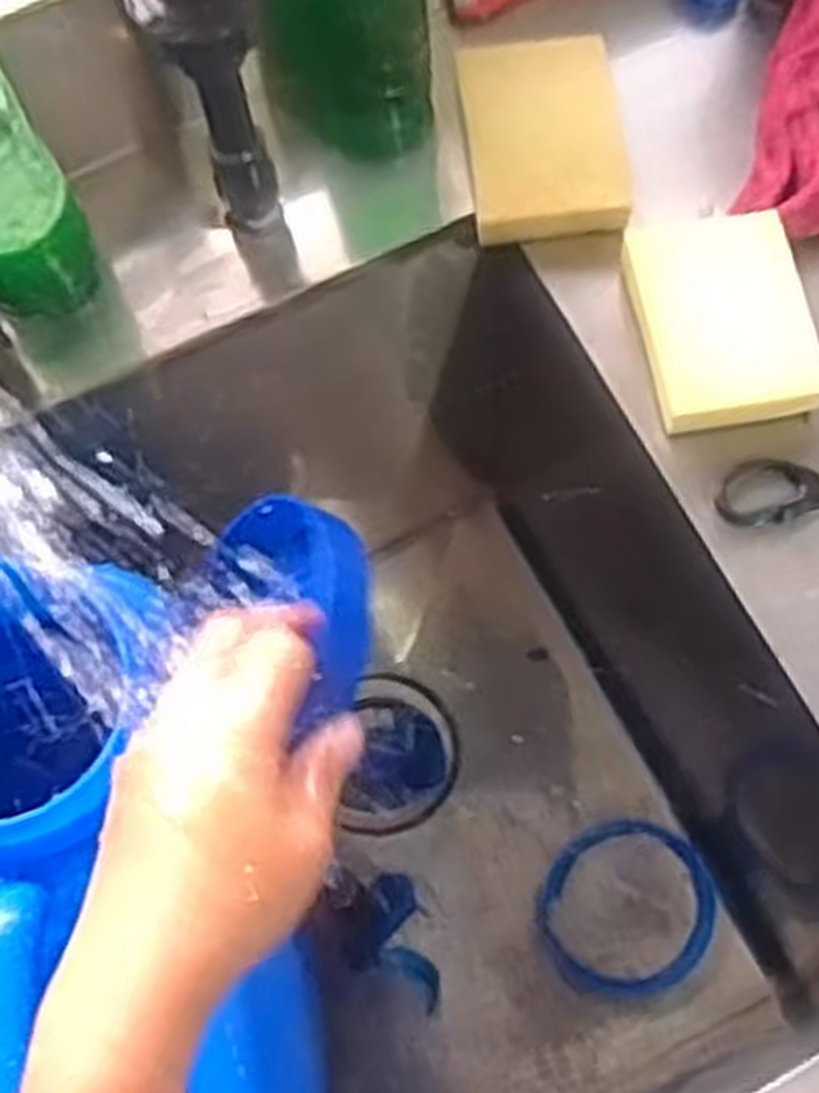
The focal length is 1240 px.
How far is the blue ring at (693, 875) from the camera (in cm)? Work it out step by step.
Edge pixels: (534, 912), (720, 912)
Actual span ≈ 13.1 cm
Apparent span = 720 - 534 = 186 px
Distance from the camera = focal length · actual span / apparent span = 1240 · 13.1 / 186 = 87.3 cm
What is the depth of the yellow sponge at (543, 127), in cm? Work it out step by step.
Edge pixels: (533, 39), (559, 240)
Actual span ≈ 10.2 cm
Apparent span = √((559 - 533)² + (240 - 39)²) = 203 px
Distance from the camera = focal length · actual span / apparent span = 1240 · 10.2 / 203 = 62.3 cm
